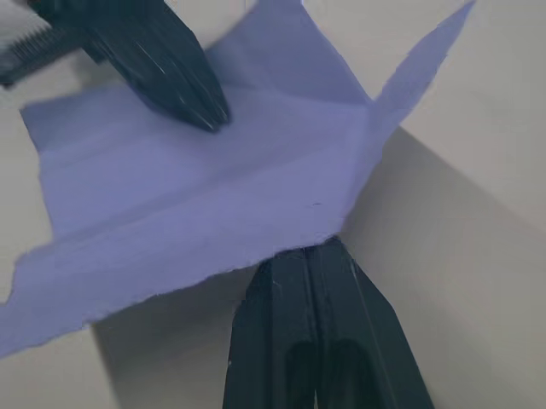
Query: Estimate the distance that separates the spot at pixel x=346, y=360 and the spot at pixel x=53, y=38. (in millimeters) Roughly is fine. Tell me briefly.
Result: Roughly 170 millimetres in a straight line.
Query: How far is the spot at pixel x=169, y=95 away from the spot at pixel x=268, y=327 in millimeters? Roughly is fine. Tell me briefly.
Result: ~119 millimetres
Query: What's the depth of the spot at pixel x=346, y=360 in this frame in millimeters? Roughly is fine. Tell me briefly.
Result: 59 millimetres from the camera.
